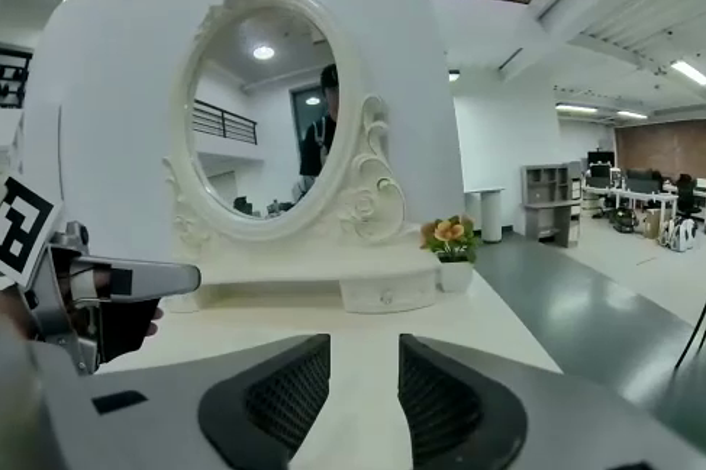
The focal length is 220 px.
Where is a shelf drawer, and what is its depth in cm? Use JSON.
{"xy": [384, 286], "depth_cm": 36.4}
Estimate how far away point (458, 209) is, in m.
0.485
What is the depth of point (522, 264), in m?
1.977
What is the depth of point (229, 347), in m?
0.317
